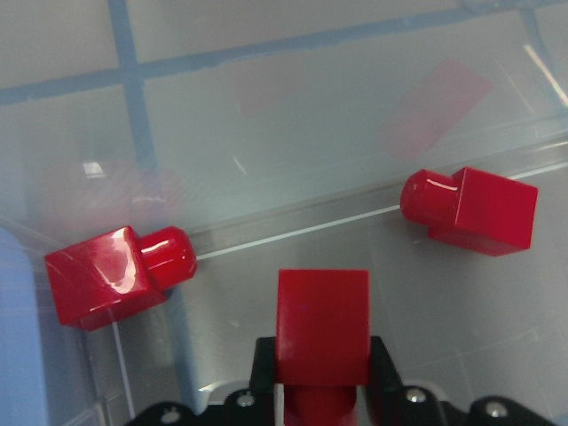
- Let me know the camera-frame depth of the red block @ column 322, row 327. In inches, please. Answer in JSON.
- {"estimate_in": 5.3}
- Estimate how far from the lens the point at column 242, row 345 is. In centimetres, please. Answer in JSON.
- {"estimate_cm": 20.3}
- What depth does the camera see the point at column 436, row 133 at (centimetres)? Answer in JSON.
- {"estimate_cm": 23.7}
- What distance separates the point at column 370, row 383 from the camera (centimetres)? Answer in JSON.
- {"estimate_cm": 13.4}
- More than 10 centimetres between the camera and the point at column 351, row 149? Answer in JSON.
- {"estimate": true}
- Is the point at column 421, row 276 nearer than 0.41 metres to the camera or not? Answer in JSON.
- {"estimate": true}
